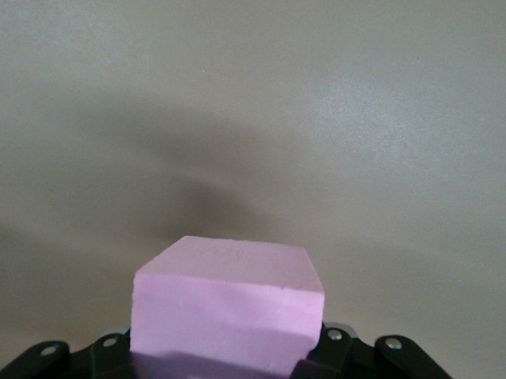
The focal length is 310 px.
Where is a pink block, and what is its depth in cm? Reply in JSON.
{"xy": [225, 308], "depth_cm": 10.3}
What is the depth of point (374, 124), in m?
0.273
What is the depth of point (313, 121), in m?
0.278
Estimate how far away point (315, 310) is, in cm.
10.2
